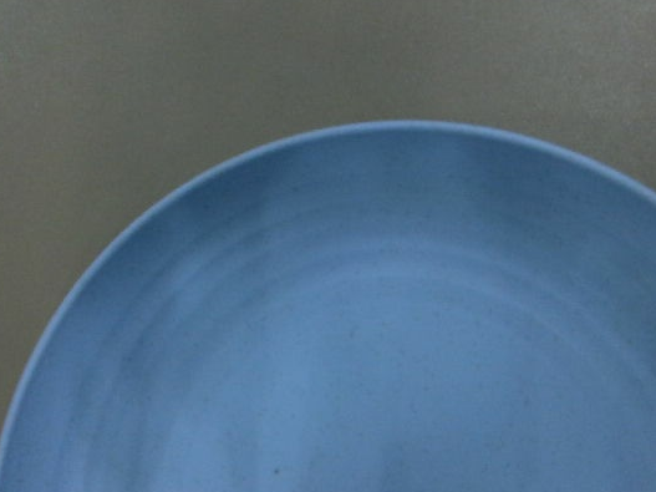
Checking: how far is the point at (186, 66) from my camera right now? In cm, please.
About 20.4 cm.

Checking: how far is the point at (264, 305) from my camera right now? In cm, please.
About 18.3 cm.

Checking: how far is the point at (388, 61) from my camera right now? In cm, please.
About 19.0 cm.

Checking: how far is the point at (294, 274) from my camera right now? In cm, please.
About 18.1 cm.

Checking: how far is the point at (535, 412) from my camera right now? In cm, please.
About 16.5 cm.

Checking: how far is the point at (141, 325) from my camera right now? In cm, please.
About 17.6 cm.

